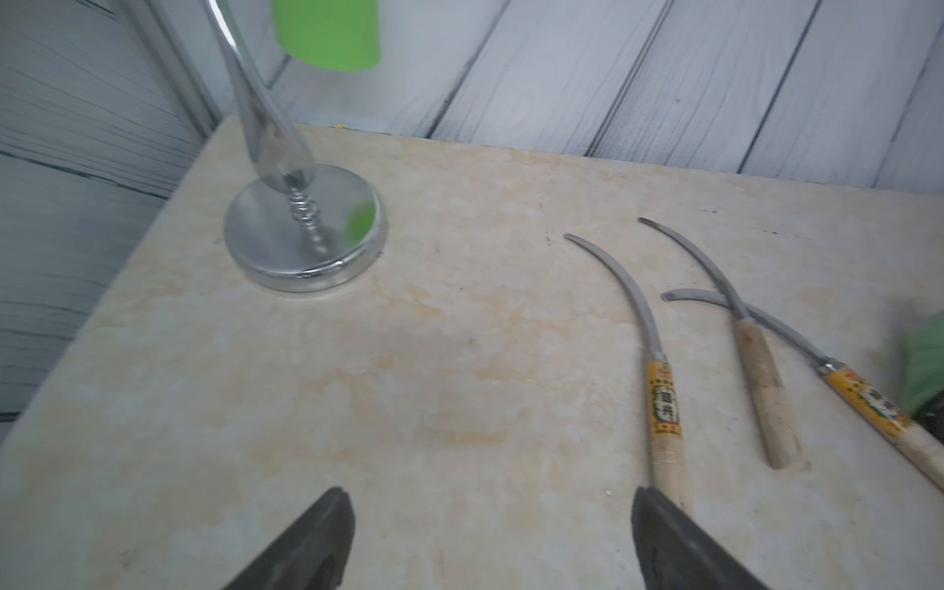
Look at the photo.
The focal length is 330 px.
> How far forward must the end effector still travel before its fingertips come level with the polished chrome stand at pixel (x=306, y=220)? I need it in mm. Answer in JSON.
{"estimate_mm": 247}
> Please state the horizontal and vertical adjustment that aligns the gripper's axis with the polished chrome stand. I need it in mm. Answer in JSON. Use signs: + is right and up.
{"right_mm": -164, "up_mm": 21}
